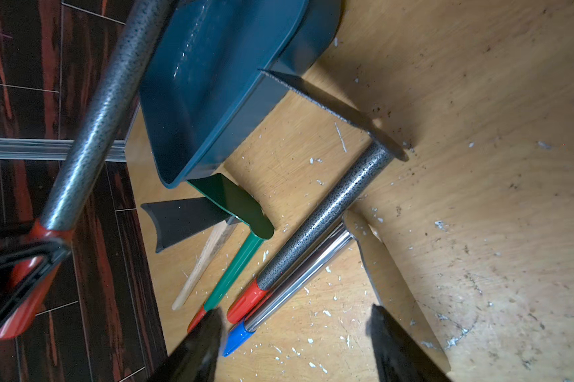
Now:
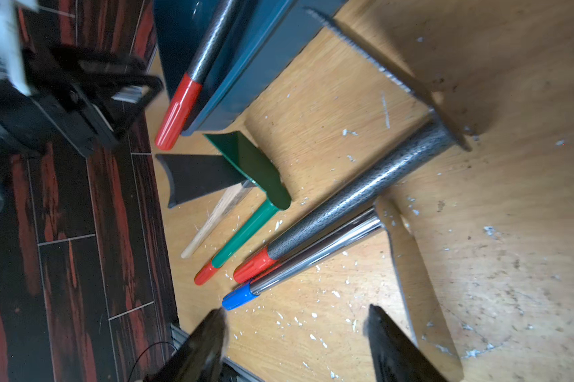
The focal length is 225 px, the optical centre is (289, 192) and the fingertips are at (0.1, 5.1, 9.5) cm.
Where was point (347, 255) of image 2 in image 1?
[331, 271]
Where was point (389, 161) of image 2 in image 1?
[348, 178]
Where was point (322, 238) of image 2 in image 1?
[305, 259]
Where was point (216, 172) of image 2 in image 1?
[201, 213]
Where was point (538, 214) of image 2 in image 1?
[471, 203]
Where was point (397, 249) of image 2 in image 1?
[371, 256]
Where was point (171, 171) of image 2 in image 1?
[156, 218]
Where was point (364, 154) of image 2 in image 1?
[330, 177]
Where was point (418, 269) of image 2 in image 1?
[392, 271]
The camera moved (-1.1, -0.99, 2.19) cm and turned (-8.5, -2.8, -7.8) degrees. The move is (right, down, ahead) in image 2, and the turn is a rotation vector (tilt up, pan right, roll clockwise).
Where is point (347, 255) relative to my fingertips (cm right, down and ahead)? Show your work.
Same point in image 1: (331, 271)
Lens distortion: small
Corrected for the turn = (331, 271) rotated by (8.5, 2.8, 7.8) degrees = (332, 241)
Disparity in x = 332 - 347 = -15 px
Pixels from centre = 332 - 289 = 43 px
Depth = (focal length × move right - pixels from centre × move ahead) / disparity = (225 × (-1.1) - 43 × 2.19) / (-15) = (-247.5 - 94.17) / (-15) = -341.67 / (-15) = 22.8 cm
Right of the camera ≈ 5.9 cm
Down from the camera ≈ 6.0 cm
Offset = (right, down, depth) - fingertips = (5.9, 6.0, 22.8) - (0.1, 5.1, 9.5) = (5.8, 0.9, 13.3) cm
Would closing now pinch that exact spot? no
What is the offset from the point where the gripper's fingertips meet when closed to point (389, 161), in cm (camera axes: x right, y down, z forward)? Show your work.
Same point in image 1: (348, 178)
Lens distortion: small
Corrected for the turn = (348, 178) rotated by (8.5, 2.8, 7.8) degrees = (365, 153)
Disparity in x = 365 - 389 = -24 px
Pixels from centre = 365 - 289 = 76 px
Depth = (focal length × move right - pixels from centre × move ahead) / disparity = (225 × (-1.1) - 76 × 2.19) / (-24) = (-247.5 - 166.44) / (-24) = -413.94 / (-24) = 17.2 cm
Right of the camera ≈ 7.7 cm
Down from the camera ≈ -2.2 cm
Offset = (right, down, depth) - fingertips = (7.7, -2.2, 17.2) - (0.1, 5.1, 9.5) = (7.6, -7.3, 7.7) cm
Would closing now pinch that exact spot? no
